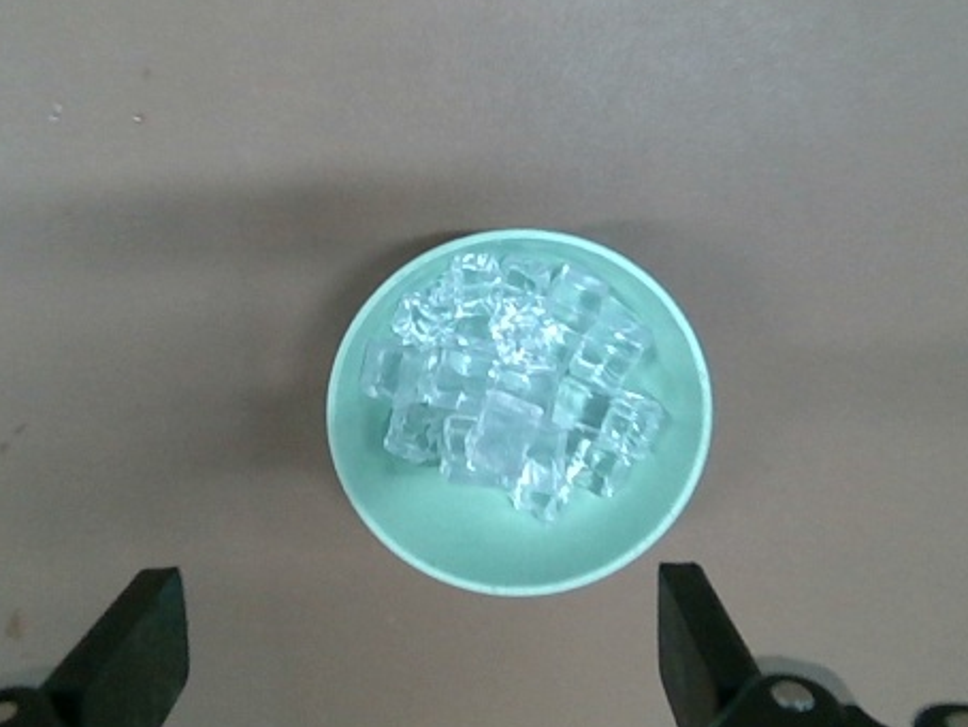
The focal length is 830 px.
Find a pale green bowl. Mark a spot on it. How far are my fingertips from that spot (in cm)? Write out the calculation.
Where the fingertips would meet: at (421, 583), depth ≈ 16.4 cm
Pale green bowl: at (459, 534), depth ≈ 31.5 cm
Ahead = object depth - fingertip depth = 31.5 - 16.4 = 15.1 cm
Right of the fingertips ≈ 0.5 cm
Down from the fingertips ≈ 3.6 cm
Total distance = √(ahead² + right² + down²) = √(15.1² + 0.5² + 3.6²) = 15.5 cm
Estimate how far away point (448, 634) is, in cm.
36.2
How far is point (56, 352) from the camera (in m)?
0.34
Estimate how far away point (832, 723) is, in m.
0.10
